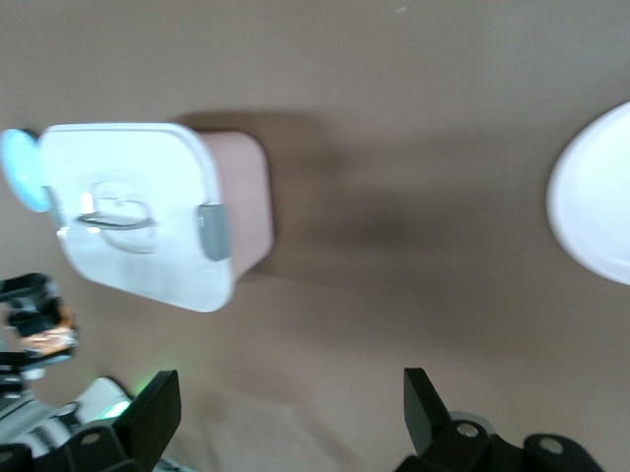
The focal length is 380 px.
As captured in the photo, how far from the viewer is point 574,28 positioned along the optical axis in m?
0.342

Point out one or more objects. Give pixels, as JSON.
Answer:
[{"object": "switch", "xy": [41, 330]}]

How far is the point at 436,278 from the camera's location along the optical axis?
0.486 meters

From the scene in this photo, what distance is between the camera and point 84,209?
544 millimetres

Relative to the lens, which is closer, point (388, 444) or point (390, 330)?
point (390, 330)

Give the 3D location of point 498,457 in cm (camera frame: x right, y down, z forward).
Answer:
(4.7, 5.8, 9.9)

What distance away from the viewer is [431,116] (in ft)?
1.391

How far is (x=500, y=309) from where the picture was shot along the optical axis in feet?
1.507

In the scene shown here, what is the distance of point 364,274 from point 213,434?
0.614 meters

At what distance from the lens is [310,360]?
642mm

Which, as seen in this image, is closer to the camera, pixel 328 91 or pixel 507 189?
pixel 507 189

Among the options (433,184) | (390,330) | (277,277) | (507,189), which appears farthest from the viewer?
(277,277)

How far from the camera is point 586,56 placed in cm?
34.5

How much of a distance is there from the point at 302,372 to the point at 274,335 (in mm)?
80

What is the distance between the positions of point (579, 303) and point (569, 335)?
43 mm

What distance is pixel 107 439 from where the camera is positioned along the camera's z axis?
10.3cm

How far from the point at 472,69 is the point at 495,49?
0.027m

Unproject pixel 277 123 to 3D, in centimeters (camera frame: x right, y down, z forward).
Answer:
(-5.5, -15.6, 52.1)
